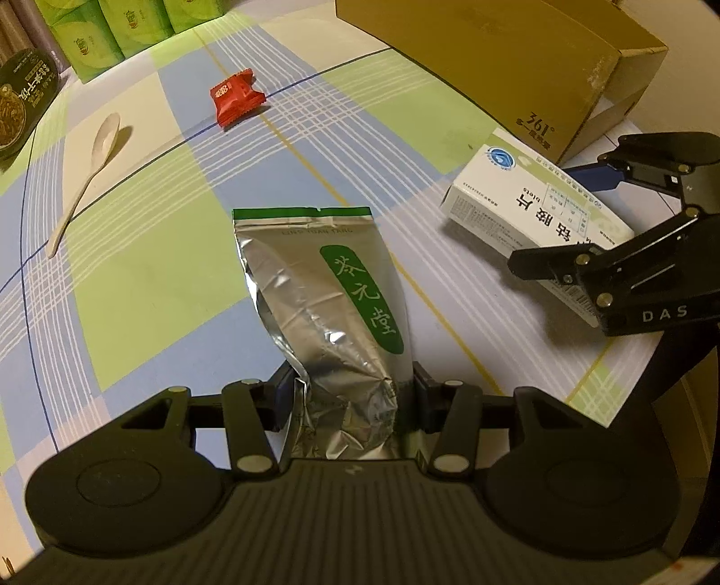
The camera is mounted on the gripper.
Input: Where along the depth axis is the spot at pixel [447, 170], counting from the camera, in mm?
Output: 233
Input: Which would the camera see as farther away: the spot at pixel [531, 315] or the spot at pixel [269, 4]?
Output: spot at pixel [269, 4]
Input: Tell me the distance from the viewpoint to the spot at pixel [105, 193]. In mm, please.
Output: 231
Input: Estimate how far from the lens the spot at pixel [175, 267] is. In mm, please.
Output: 206
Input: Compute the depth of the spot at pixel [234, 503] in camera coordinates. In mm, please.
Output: 48
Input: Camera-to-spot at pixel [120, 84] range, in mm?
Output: 295
